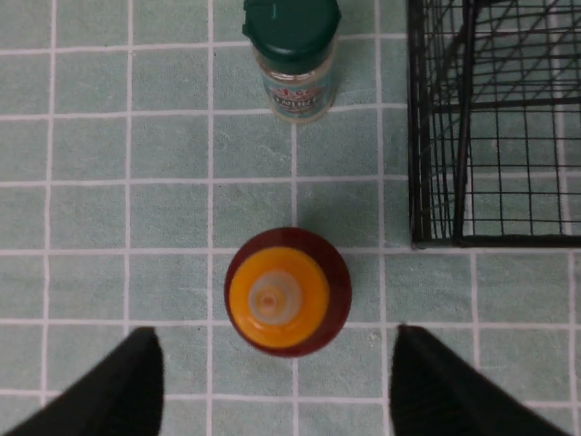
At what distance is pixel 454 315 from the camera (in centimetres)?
30.9

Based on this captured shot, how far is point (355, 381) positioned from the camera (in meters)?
0.308

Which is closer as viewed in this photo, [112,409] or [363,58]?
[112,409]

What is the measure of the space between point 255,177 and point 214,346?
3.84 inches

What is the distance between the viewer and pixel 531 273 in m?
0.309

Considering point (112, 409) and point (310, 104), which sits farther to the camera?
point (310, 104)

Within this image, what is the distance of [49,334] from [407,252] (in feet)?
0.681

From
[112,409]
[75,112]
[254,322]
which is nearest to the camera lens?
[112,409]

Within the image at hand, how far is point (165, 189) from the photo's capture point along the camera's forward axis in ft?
1.068

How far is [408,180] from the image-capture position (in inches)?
12.42

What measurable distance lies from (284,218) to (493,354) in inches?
5.21

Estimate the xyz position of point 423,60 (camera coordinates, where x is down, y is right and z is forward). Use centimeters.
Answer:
(-8.5, 7.2, 31.4)

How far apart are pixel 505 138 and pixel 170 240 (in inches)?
7.64

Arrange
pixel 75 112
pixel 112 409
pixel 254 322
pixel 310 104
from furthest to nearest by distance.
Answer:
pixel 75 112 > pixel 310 104 > pixel 254 322 > pixel 112 409

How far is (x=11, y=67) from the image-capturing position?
1.110ft

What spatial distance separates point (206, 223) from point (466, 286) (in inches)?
5.78

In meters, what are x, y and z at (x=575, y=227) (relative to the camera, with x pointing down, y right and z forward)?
(0.005, 0.151, 0.311)

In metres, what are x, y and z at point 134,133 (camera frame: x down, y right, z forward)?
(-0.050, -0.091, 0.330)

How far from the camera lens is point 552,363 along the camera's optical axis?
0.996 feet

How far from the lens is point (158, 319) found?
316mm

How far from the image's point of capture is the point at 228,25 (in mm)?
335

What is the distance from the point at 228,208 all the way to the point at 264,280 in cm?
15.8
